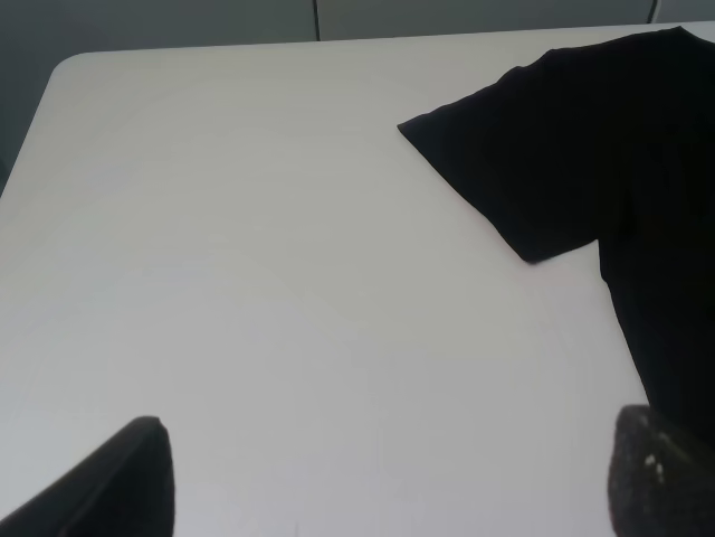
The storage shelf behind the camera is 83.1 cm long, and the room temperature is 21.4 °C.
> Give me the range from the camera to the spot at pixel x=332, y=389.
420 millimeters
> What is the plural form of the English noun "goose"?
Geese
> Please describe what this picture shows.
A piece of black fabric, which appears to be a garment, lies on the right side of a plain, light-coloured table, with dark gripper parts visible at the lower corners.
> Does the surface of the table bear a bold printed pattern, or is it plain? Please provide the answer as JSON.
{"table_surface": "plain"}
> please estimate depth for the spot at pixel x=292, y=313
458 millimeters
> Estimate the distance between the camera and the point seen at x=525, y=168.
546 millimeters
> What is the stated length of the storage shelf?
The storage shelf is stated to be 83.1 cm long.
